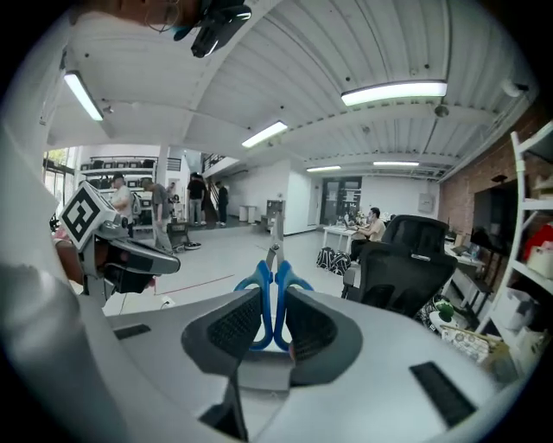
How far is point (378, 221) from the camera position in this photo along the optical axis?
2103 millimetres

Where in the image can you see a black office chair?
[406,260]

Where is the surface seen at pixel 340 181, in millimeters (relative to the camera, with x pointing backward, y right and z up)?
(-4729, 2548, 1690)

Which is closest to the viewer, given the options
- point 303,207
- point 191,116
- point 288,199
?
point 191,116

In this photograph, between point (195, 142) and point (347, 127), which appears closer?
point (347, 127)

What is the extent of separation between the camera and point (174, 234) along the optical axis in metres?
2.827

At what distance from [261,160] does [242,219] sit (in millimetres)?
2421

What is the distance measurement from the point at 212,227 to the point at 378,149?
17.142 feet

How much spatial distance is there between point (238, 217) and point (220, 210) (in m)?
1.284

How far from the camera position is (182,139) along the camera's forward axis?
2476mm

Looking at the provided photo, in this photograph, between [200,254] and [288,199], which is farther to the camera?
[288,199]

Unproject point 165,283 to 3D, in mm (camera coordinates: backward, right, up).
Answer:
(-1412, -1561, -835)

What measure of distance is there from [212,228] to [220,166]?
2.694 meters

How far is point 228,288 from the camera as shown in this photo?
1.602 meters

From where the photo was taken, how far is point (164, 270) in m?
0.149

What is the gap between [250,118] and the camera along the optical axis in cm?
207.8

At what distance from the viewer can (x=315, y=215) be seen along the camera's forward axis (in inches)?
219.02

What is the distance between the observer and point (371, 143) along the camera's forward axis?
2.463m
